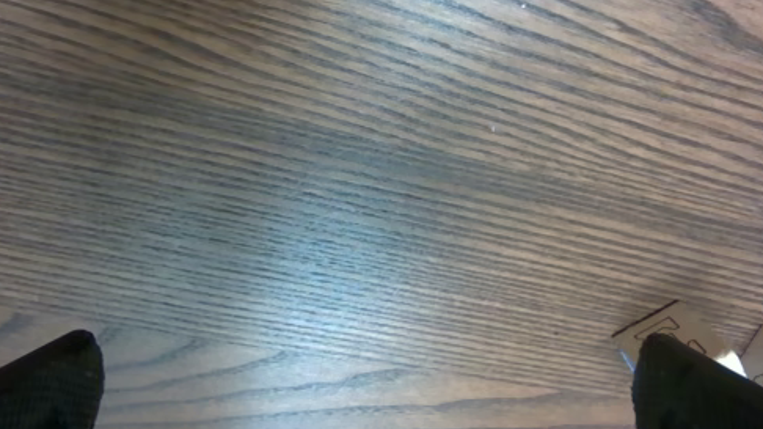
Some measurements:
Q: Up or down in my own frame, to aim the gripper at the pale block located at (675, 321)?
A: down
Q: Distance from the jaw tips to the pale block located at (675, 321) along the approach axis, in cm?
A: 8.2
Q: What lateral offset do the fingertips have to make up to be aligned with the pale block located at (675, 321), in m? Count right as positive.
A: +0.122
